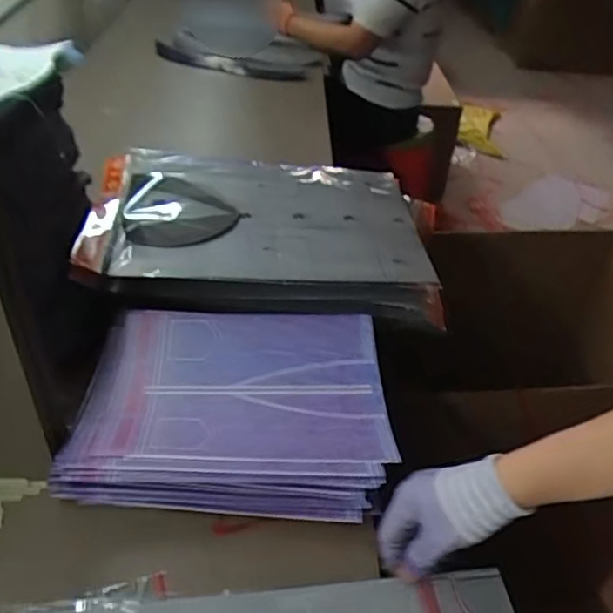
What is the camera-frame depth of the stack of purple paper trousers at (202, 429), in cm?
61.4
